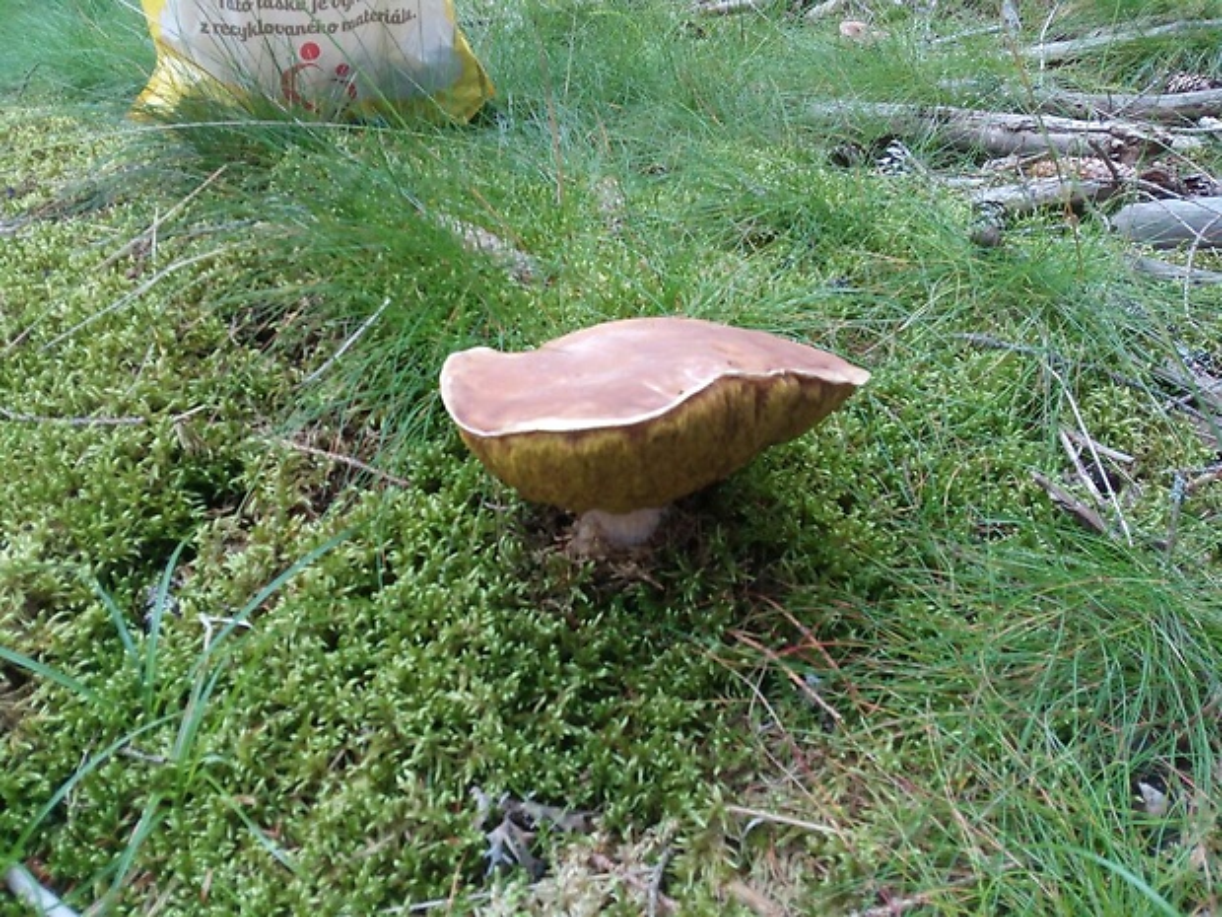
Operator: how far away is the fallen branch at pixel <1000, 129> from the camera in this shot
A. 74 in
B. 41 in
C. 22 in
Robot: B
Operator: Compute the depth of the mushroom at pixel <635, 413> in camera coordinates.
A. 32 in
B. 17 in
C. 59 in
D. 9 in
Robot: B
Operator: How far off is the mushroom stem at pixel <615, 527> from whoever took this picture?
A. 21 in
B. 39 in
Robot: A
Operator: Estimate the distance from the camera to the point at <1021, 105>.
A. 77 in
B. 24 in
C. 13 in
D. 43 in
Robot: D
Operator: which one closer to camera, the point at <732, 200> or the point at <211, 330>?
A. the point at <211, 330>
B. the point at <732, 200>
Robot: A
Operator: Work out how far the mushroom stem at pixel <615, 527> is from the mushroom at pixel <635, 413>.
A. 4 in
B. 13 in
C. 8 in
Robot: A
